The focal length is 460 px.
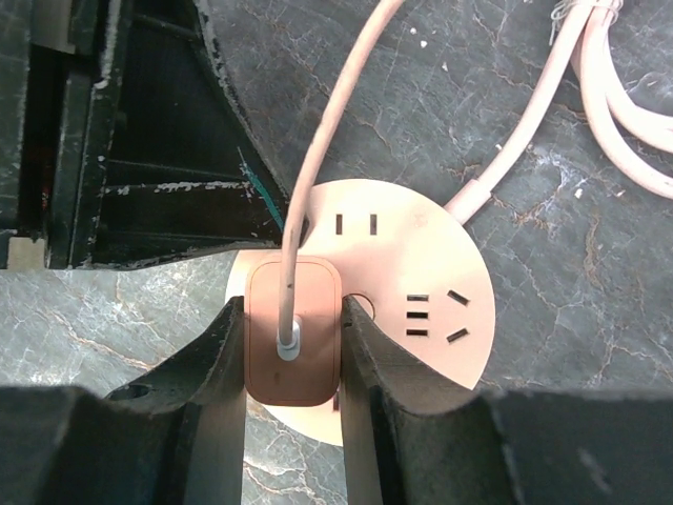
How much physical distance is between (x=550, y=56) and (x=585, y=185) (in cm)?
5.4

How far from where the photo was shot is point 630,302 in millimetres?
193

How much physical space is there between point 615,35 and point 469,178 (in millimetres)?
81

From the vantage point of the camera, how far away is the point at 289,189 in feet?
0.658

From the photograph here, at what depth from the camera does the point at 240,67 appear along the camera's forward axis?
0.663 ft

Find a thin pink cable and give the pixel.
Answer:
[322, 137]

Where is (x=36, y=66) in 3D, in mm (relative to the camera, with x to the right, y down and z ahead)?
(-61, -38, 87)

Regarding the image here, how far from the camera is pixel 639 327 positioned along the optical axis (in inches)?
7.57

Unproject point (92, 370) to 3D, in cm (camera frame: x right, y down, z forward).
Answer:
(-11.6, 5.6, 20.6)

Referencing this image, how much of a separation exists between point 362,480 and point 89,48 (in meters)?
0.101

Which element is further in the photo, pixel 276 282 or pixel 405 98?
pixel 405 98

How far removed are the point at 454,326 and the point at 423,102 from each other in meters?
0.095

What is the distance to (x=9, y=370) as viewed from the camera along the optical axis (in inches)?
8.19

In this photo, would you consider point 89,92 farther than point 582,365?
No

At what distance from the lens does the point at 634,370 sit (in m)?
0.192

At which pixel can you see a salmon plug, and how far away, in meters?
(292,363), 0.126 meters

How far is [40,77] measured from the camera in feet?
0.289

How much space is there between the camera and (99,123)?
0.093m

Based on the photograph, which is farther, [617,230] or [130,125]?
[617,230]
